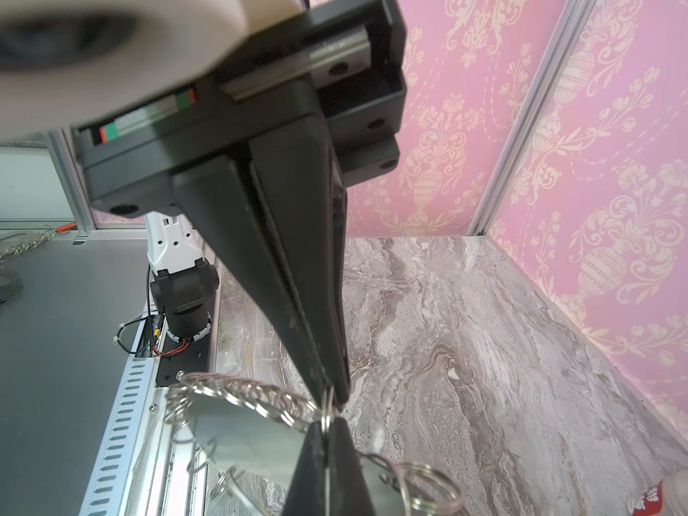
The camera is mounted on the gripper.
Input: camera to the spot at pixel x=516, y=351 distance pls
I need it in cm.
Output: It's roughly 61.3 cm from the lens.
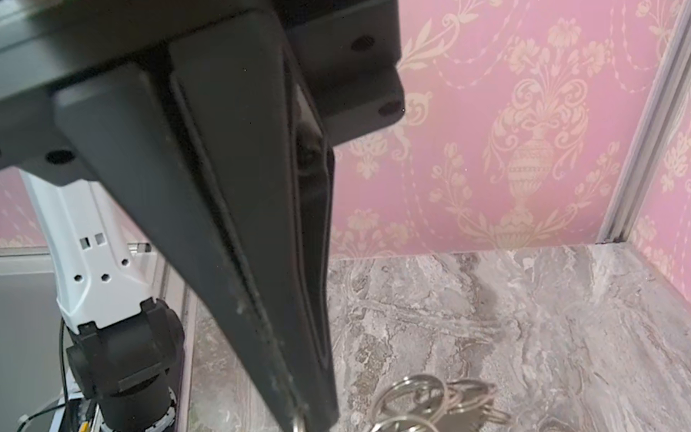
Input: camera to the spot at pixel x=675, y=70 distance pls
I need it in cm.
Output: It's roughly 78.2 cm from the lens.
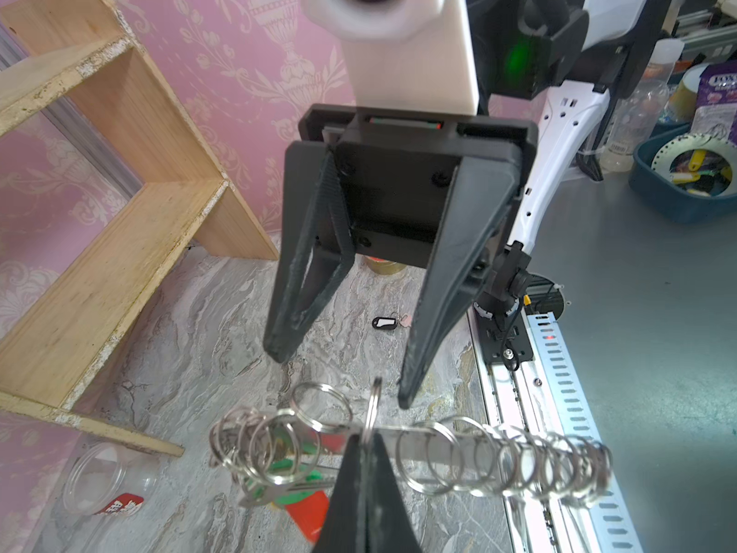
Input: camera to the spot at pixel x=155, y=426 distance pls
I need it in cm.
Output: It's roughly 54.9 cm from the lens.
